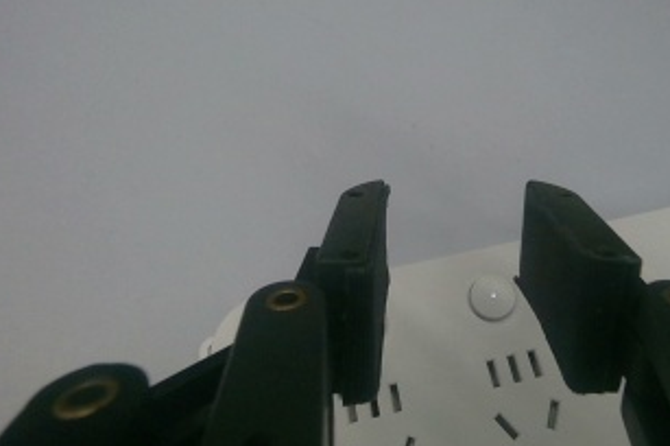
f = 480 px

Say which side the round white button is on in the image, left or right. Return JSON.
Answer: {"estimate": "right"}
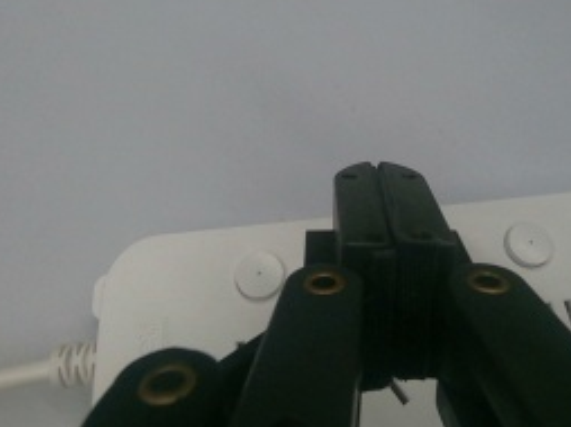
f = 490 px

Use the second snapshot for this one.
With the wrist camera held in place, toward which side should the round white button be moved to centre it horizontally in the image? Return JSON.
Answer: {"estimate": "left"}
